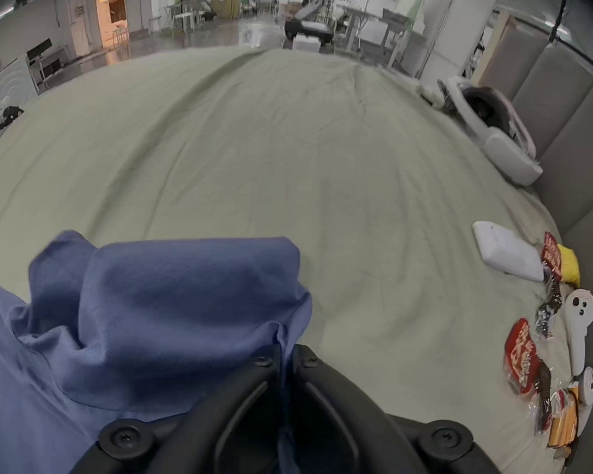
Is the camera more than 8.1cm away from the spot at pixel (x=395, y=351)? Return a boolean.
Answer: true
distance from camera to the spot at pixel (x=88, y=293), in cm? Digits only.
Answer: 8.3
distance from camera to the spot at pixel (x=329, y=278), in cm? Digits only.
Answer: 12.8
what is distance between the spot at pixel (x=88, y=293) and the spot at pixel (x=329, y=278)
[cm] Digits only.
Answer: 13.8
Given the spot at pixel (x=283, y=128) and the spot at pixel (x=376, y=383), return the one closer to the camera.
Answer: spot at pixel (x=376, y=383)
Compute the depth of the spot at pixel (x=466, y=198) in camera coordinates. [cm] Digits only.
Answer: 20.0
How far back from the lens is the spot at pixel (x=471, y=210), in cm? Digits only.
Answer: 19.2
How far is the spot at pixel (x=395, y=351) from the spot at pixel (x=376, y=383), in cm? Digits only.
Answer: 2.2
